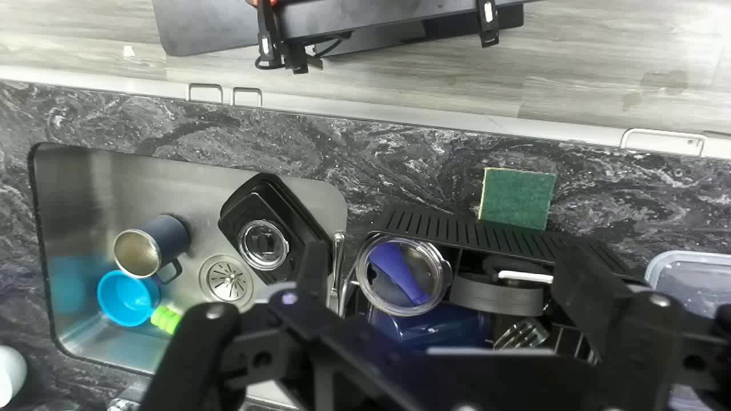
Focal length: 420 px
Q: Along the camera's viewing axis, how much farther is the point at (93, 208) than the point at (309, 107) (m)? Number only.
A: 0.238
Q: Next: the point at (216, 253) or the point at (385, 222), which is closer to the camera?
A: point at (385, 222)
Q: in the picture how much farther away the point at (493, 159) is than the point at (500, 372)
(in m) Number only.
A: 0.428
